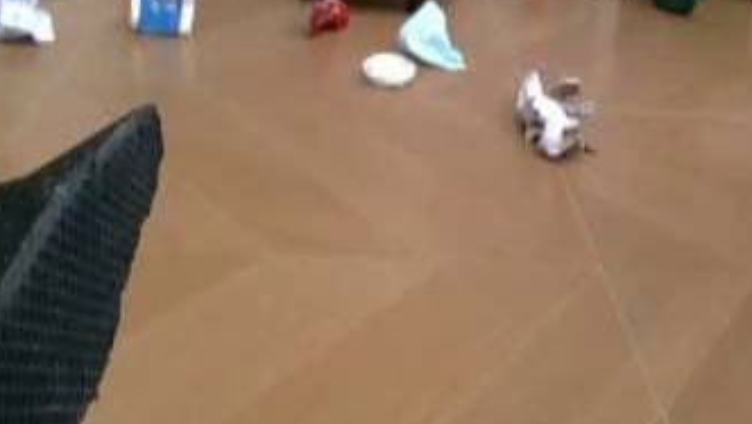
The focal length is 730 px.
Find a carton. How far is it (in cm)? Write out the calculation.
Location: (157, 5)
Opposite edges: (130, 10), (193, 10)
Size in pixels = 193 - 130 = 63 px
Real size: about 11.5 cm
Distance from the camera = focal length * real size / size in pixels = 730 * 11.5 / 63 = 133.3 cm
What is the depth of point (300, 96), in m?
1.199
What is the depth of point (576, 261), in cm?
89.3
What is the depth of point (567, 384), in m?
0.728
